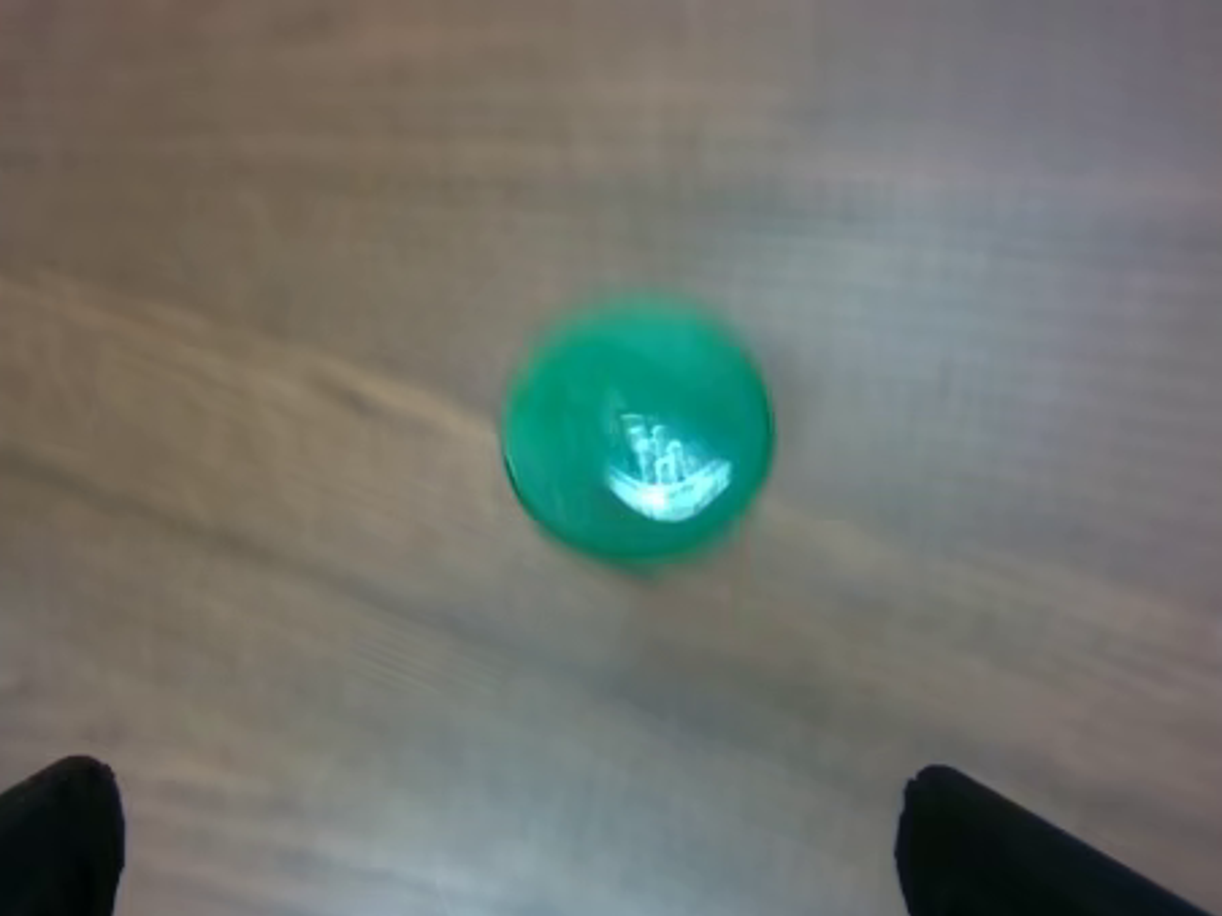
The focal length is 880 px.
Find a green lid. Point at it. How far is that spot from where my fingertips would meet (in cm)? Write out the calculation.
Where the fingertips would meet: at (513, 806), depth ≈ 9.5 cm
Green lid: at (635, 429), depth ≈ 20.7 cm
Ahead = object depth − fingertip depth = 20.7 − 9.5 = 11.2 cm
Right of the fingertips ≈ 2.8 cm
Down from the fingertips ≈ -4.7 cm
Distance = √(ahead² + right² + down²) = √(11.2² + 2.8² + (-4.7)²) = 12.5 cm
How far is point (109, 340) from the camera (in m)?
0.344
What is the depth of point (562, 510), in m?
0.213
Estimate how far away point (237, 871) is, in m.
0.338
